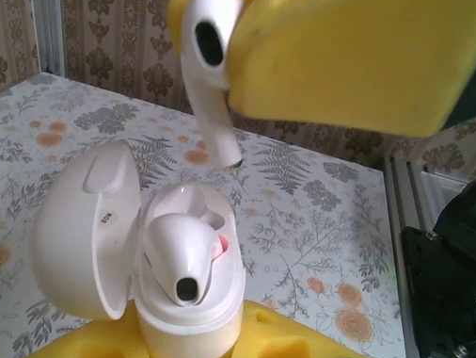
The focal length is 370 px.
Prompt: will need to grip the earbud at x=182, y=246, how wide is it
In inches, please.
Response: 0.5

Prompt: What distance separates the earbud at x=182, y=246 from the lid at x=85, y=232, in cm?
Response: 1.6

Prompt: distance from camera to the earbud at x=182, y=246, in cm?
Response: 6.0

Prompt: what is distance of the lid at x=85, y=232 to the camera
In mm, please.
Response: 56

